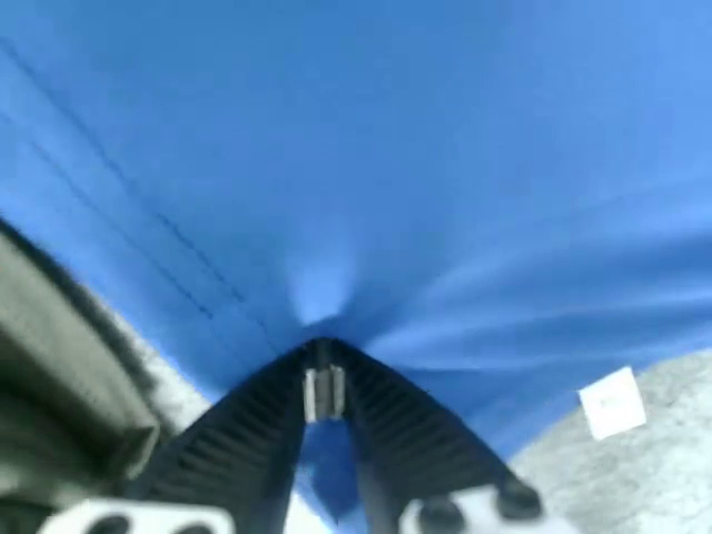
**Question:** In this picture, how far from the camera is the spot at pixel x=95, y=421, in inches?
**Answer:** 4.5 inches.

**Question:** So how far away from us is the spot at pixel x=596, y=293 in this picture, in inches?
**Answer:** 4.9 inches.

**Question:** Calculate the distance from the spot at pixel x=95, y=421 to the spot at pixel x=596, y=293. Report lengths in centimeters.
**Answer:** 12.2 centimeters.

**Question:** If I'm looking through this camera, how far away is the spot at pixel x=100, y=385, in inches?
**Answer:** 4.4 inches.

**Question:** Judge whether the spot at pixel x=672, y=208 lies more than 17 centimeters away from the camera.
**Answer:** No.

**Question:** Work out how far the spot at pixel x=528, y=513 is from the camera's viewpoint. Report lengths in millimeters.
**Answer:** 70 millimeters.

